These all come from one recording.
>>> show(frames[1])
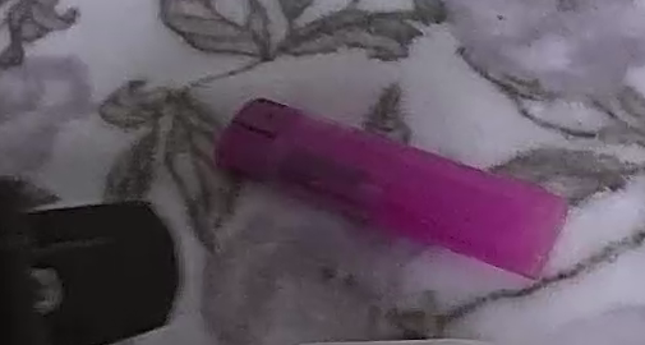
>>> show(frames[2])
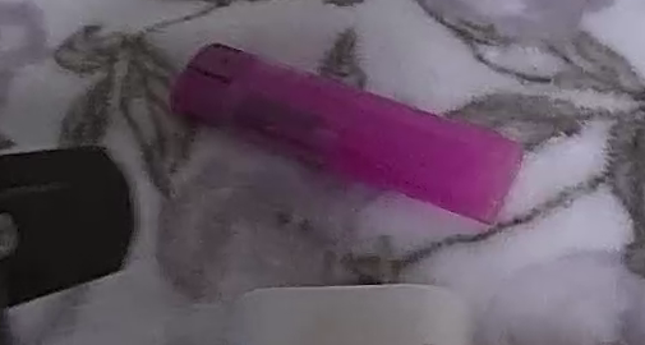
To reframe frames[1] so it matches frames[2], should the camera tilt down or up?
down

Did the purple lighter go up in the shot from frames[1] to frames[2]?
yes

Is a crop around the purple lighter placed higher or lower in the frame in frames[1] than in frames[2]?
lower

